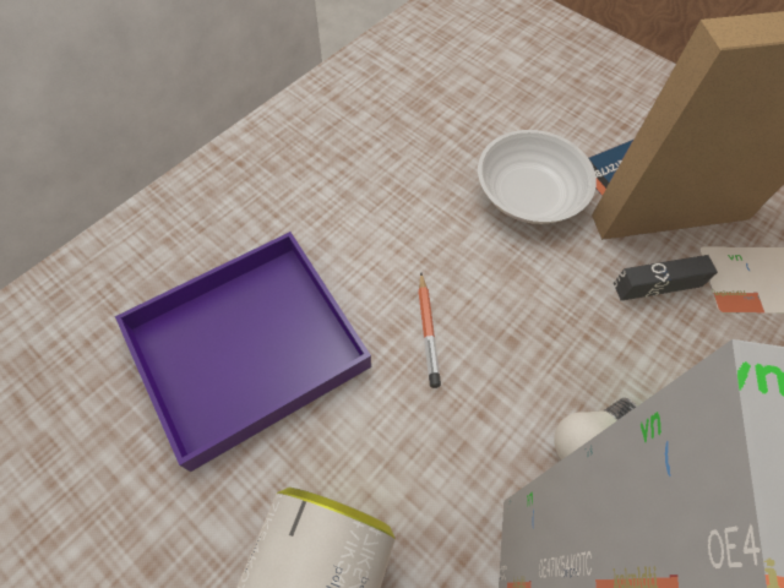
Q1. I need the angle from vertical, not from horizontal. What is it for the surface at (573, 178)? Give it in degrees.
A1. 41

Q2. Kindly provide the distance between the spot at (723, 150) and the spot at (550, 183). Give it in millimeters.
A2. 122

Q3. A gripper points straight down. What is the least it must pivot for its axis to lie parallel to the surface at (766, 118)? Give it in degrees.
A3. 0

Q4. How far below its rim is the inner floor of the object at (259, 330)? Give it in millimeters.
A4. 18

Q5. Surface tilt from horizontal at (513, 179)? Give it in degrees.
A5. 1

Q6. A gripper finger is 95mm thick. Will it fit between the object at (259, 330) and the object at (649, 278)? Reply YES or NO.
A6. YES

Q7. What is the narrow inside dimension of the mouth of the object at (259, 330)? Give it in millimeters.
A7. 103

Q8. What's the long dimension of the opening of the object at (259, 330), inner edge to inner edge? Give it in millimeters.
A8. 120

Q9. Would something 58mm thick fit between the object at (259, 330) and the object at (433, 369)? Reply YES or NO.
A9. NO

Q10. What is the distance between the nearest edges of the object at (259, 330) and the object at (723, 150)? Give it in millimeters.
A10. 197

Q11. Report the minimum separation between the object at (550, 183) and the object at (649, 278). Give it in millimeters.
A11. 51

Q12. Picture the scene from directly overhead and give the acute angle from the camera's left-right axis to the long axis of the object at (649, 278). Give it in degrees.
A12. 11

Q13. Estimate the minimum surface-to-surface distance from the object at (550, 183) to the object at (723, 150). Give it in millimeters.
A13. 6

